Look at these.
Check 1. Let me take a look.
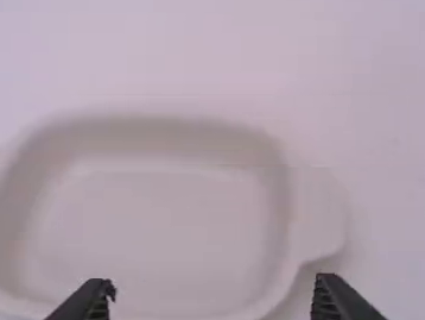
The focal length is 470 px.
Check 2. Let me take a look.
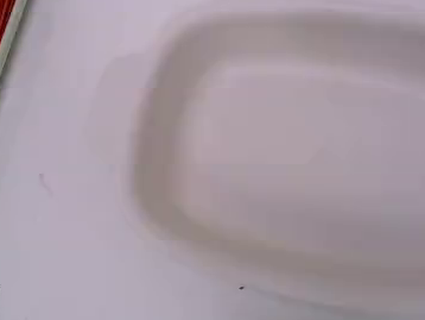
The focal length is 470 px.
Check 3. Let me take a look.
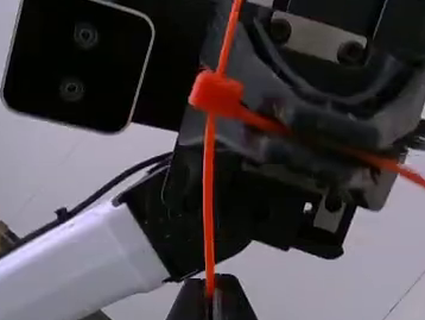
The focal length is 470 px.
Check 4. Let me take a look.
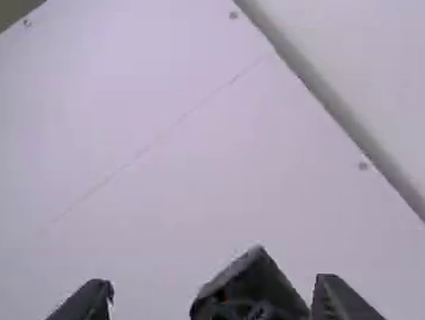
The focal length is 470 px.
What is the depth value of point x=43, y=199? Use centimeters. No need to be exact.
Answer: 90 centimeters.
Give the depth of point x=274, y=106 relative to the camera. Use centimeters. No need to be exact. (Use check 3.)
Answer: 8 centimeters.
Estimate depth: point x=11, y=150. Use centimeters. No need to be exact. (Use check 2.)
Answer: 31 centimeters.
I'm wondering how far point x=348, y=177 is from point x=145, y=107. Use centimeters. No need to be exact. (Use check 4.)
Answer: 43 centimeters.
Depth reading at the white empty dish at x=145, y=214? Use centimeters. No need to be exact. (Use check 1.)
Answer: 31 centimeters.
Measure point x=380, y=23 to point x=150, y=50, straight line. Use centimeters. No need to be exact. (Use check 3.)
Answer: 7 centimeters.
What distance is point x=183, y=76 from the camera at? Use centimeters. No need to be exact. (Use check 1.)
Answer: 39 centimeters.
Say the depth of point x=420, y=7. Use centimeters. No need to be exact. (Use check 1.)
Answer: 42 centimeters.
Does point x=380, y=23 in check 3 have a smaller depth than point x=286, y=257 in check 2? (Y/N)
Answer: Y.
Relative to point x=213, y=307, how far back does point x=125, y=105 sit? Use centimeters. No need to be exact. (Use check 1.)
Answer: 11 centimeters.
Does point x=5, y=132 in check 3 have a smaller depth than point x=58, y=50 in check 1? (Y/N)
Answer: N.
